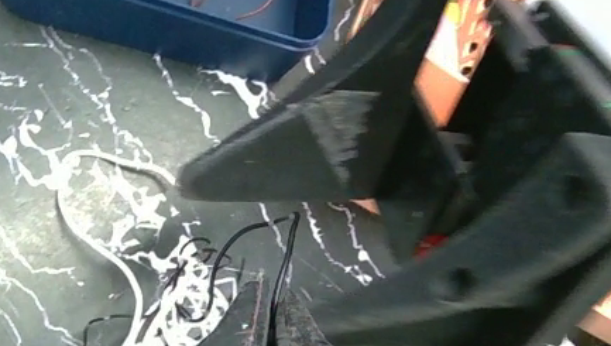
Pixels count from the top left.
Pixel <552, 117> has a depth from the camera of 15.5 centimeters.
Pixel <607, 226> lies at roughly 12.0 centimeters from the camera.
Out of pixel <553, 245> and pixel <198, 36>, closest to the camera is pixel <553, 245>.
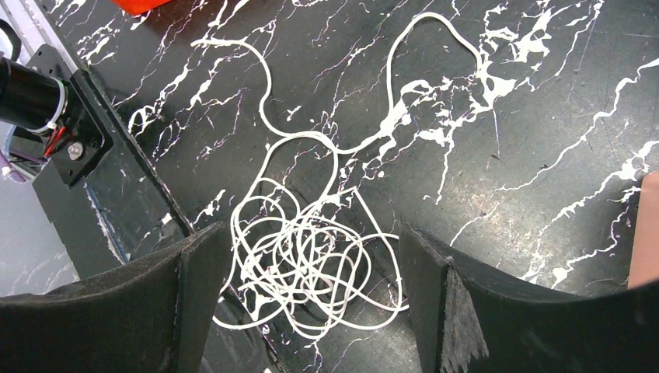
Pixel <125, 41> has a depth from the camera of 36.9 centimeters.
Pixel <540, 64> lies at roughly 21.7 centimeters from the camera.
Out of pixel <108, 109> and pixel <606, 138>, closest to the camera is pixel <606, 138>.
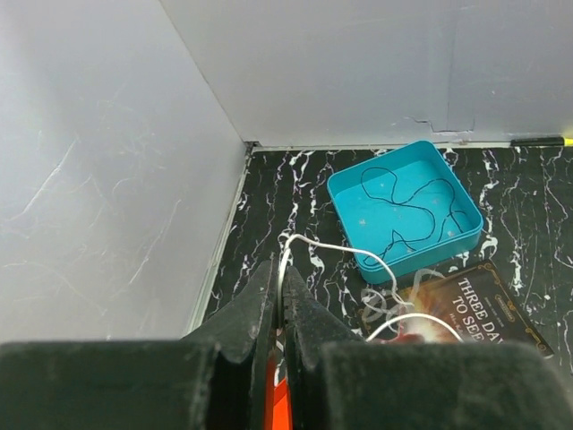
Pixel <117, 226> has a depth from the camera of 51.8 centimeters.
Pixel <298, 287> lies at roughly 10.9 centimeters from the camera.
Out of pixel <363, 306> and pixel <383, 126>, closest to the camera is pixel <363, 306>.
